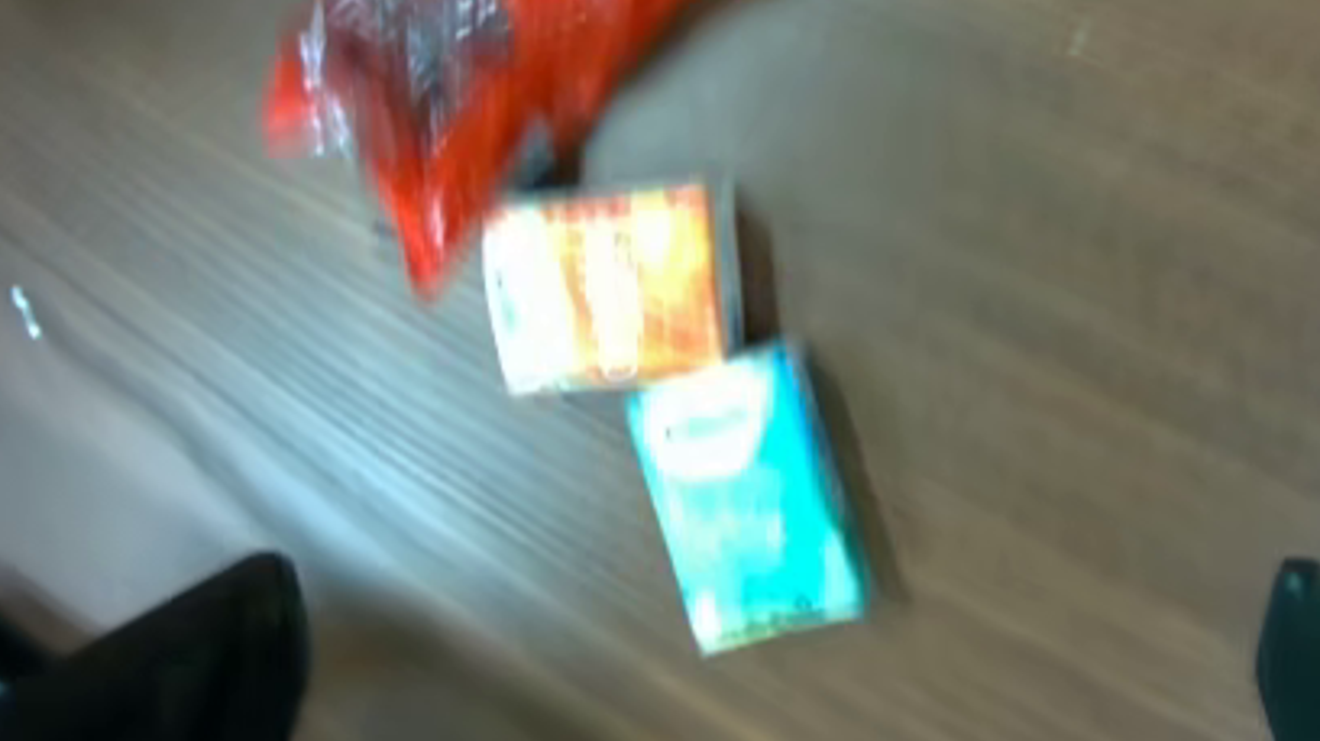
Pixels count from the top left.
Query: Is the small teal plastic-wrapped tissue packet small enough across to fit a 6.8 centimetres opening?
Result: yep
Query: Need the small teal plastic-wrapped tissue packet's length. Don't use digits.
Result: eight centimetres
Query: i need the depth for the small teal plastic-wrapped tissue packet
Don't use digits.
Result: thirty centimetres
